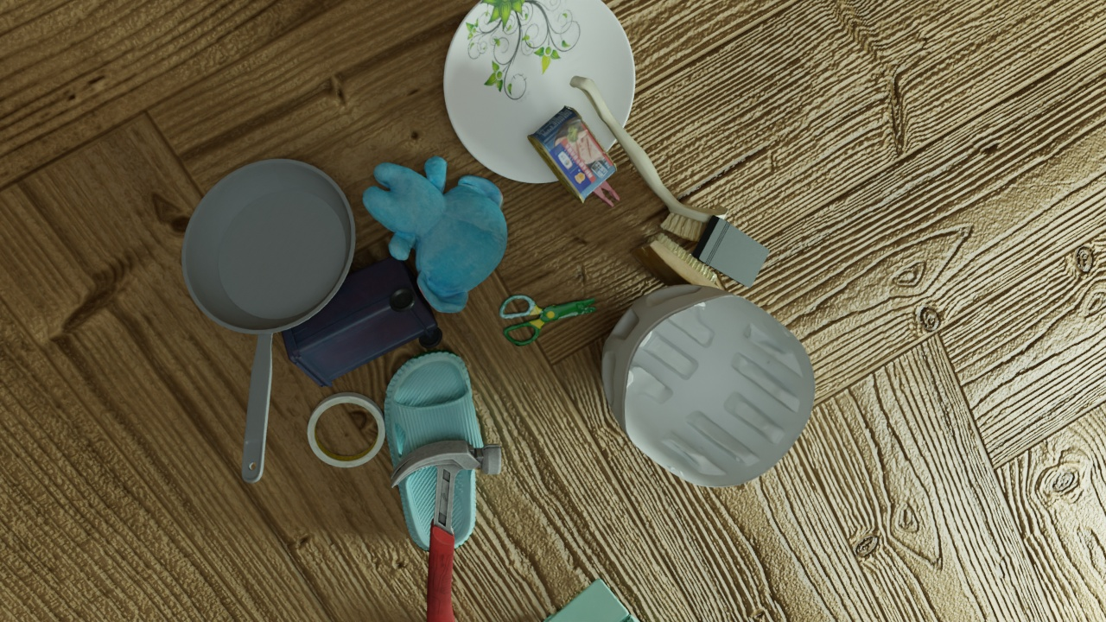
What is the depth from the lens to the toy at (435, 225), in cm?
91.5
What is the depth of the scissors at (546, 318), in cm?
101.0
